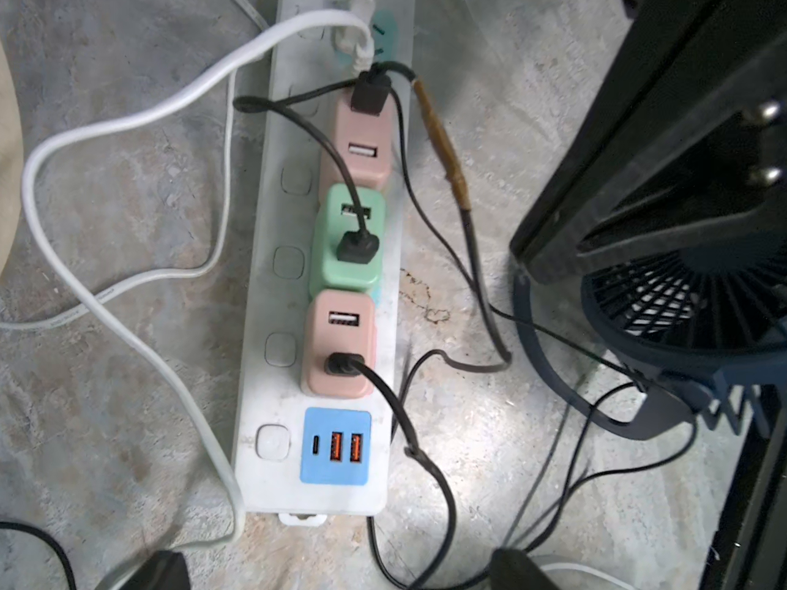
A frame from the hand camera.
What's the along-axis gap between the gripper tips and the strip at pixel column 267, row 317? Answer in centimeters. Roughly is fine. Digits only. 12
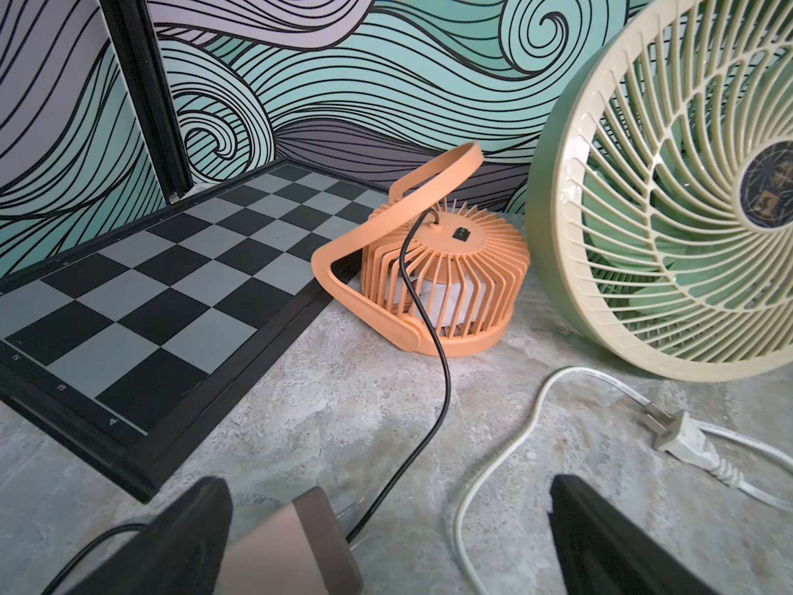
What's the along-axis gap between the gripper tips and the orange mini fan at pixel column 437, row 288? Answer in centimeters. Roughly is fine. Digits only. 13
